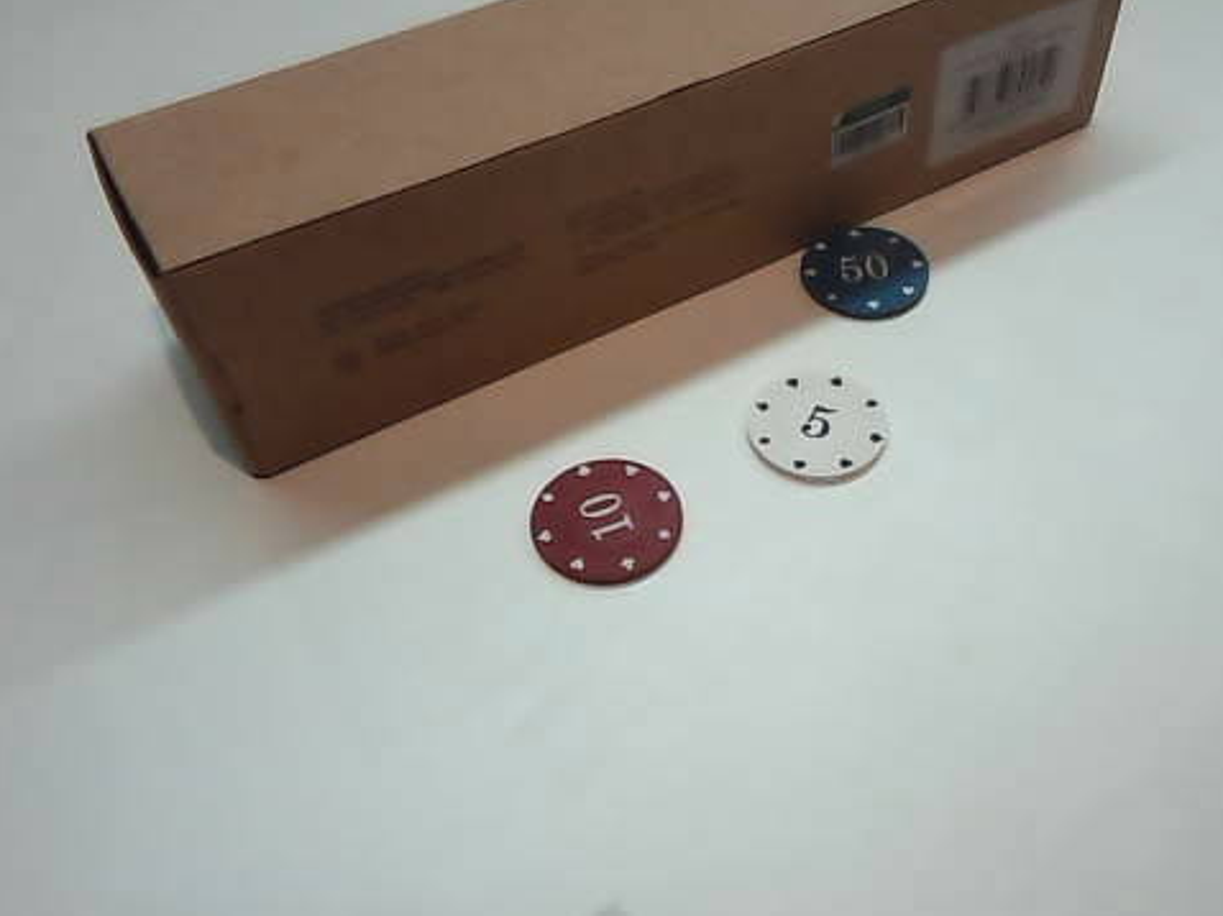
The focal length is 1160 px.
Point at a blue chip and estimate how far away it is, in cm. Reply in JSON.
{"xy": [858, 272], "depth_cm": 34.6}
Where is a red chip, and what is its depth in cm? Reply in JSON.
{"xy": [610, 515], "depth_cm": 29.1}
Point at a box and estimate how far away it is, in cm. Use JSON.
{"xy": [392, 221], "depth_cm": 27.0}
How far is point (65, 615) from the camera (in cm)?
27.5
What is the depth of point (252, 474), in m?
0.300
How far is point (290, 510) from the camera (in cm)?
29.4
